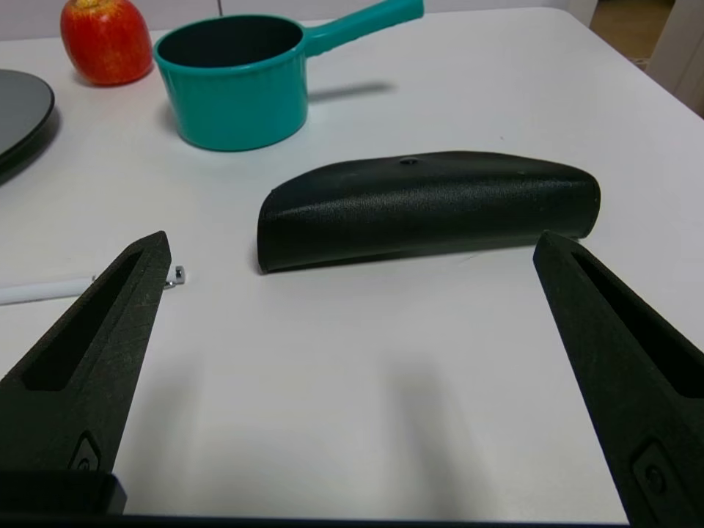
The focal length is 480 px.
How long is the black case? (in millimeters) A rough figure will do. Digits only.
174
Give me the depth of the handle at pixel <323, 35>. (in millimeters) A rough figure will do. Digits only.
345
Which would the camera see as farther away: the saucepan or the black case?
saucepan
